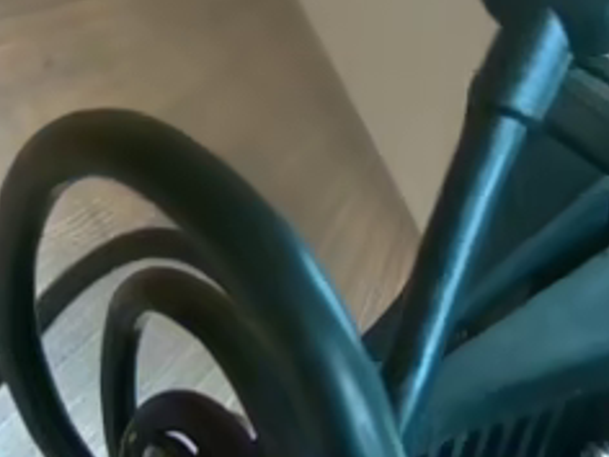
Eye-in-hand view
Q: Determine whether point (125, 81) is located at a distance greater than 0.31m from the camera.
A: Yep.
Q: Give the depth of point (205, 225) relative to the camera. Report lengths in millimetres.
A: 82mm.
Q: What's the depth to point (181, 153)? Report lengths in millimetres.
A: 86mm.
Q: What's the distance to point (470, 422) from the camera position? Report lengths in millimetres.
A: 133mm.
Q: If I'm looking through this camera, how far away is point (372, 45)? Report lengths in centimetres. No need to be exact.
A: 87cm.
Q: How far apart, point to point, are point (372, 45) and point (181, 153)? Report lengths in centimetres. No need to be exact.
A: 81cm.
